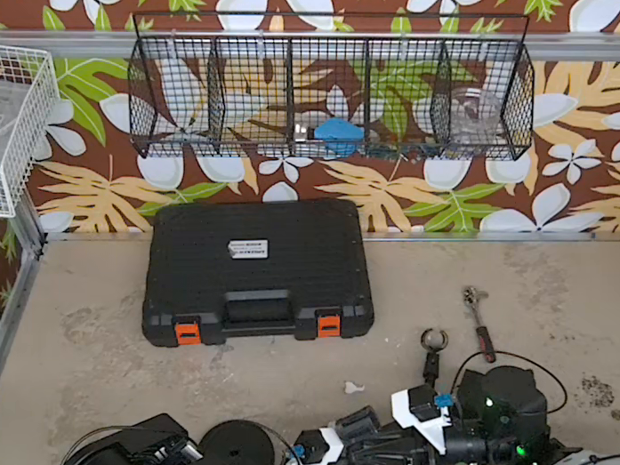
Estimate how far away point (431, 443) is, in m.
0.740
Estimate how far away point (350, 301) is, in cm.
103.7
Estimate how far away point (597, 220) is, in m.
1.251
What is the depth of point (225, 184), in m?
1.190
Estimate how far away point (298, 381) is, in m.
1.037
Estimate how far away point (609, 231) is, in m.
1.275
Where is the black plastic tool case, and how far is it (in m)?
(215, 269), 1.087 m
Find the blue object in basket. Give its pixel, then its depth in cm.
(342, 137), 96.5 cm
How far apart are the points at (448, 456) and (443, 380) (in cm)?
26.0
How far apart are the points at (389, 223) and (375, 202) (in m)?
0.063
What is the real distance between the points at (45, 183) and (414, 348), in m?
0.717
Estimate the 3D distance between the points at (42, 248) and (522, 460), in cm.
95.5
